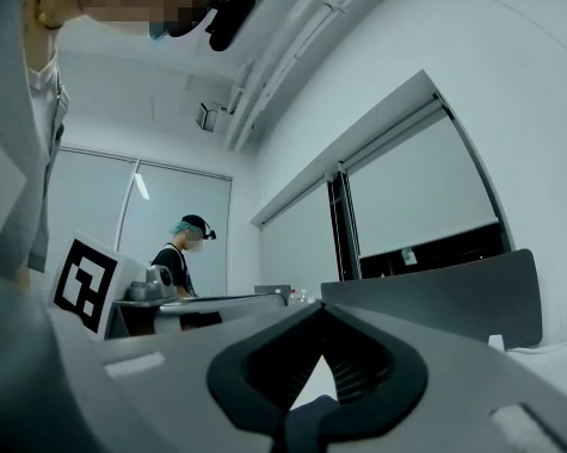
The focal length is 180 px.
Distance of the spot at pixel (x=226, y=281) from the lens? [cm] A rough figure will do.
196 centimetres
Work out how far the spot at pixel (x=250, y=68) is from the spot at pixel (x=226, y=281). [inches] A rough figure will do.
90 inches
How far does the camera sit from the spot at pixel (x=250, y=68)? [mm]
1521 millimetres
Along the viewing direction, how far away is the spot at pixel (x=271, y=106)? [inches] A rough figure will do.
82 inches
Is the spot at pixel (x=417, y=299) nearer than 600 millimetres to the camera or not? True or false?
True
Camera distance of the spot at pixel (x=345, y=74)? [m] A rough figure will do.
0.90 metres
